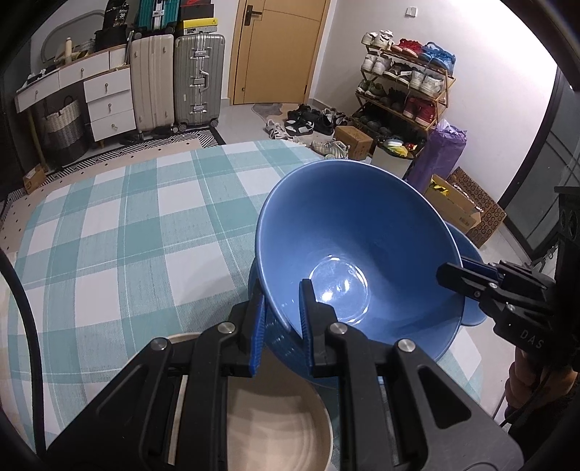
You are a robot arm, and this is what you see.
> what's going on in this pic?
Two black grippers are handling a blue bowl over a table with a checked cover, in a room with suitcases and a shoe rack behind.
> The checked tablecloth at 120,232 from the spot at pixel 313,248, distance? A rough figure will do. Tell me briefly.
Somewhere around 341 mm.
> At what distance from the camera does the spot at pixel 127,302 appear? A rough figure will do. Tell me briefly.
Somewhere near 249 mm.
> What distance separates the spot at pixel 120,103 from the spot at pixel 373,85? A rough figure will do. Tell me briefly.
My estimate is 2215 mm.
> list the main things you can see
Bowls, table, suitcases, shoe rack, drawers, door, boxes, robot grippers
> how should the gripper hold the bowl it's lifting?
Keep a firm but gentle pinch on the rim so the bowl doesn't slip or flex.
